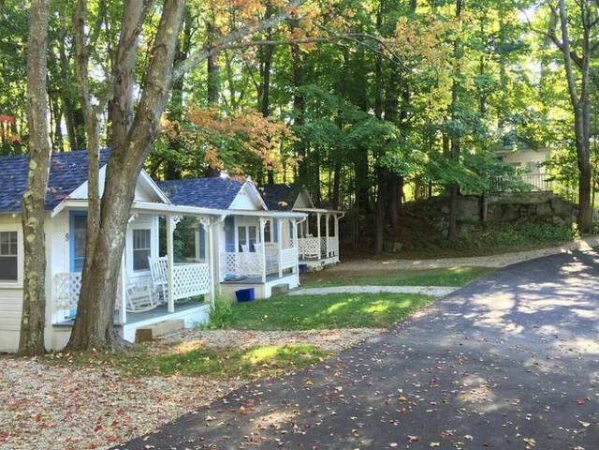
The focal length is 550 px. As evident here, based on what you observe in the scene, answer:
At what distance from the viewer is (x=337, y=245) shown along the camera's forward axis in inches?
1071

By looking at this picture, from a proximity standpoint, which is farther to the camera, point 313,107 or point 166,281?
point 313,107

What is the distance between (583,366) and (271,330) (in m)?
5.68

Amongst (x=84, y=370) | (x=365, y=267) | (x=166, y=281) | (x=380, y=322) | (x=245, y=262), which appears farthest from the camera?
(x=365, y=267)

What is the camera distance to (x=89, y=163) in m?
9.20

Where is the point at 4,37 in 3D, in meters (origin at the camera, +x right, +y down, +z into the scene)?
(-9.27, -5.86, 17.19)

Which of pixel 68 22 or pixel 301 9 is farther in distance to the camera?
pixel 68 22

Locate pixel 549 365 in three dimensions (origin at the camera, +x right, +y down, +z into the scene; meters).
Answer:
(3.33, 1.86, 7.37)

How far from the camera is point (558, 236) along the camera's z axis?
1017 inches

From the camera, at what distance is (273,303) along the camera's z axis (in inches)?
595

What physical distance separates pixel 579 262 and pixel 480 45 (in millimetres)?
9234

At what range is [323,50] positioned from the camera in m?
28.0

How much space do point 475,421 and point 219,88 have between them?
70.3 ft

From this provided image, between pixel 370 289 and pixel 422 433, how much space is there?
451 inches

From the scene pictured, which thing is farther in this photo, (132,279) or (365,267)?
(365,267)

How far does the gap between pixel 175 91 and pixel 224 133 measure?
9297 millimetres

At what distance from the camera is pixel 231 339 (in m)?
10.00

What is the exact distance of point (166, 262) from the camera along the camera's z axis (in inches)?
533

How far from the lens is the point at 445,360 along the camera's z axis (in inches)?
303

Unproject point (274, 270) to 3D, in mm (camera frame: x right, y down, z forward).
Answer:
(-918, 1678, 20364)

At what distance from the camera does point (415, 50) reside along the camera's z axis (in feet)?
35.6

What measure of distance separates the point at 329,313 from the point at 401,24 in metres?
6.19

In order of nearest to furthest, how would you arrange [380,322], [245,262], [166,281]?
[380,322] < [166,281] < [245,262]
